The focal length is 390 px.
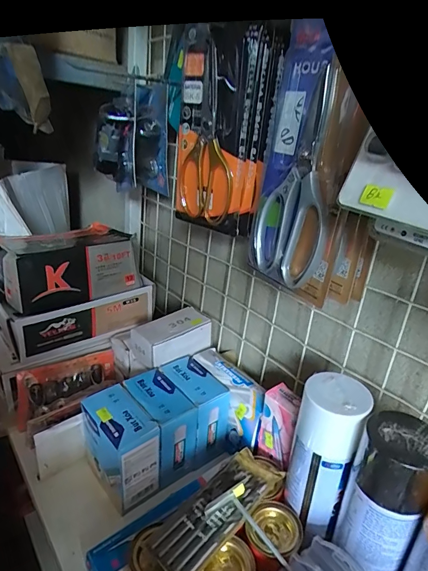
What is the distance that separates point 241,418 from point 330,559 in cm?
17.9

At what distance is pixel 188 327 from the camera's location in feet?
1.903

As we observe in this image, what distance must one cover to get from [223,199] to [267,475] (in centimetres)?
33.0

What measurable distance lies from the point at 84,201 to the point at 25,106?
1.390 ft

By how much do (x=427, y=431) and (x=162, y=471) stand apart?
0.996 feet

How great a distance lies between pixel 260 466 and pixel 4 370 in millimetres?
380

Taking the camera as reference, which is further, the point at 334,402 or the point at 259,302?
the point at 259,302

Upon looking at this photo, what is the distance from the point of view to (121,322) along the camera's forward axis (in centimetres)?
63.5

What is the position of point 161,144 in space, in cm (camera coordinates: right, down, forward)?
(-8.5, -23.0, 62.8)

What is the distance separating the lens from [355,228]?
0.363 meters

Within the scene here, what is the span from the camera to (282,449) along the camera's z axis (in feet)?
1.490

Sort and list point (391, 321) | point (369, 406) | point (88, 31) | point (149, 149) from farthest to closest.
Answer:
point (88, 31)
point (149, 149)
point (391, 321)
point (369, 406)

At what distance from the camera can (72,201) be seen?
3.252 feet

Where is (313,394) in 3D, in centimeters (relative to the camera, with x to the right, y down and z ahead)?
(9.6, 10.4, 36.9)

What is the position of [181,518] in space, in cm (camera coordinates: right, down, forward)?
(-3.2, 22.8, 37.8)

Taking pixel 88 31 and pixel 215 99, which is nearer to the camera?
pixel 215 99

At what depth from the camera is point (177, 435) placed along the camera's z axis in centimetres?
46.2

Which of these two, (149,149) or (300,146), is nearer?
(300,146)

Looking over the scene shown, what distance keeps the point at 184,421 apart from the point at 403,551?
24.6cm

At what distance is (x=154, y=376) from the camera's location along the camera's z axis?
1.698 feet

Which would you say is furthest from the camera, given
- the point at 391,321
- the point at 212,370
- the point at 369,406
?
the point at 212,370

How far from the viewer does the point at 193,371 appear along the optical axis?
1.769 feet

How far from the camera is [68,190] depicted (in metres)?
0.956
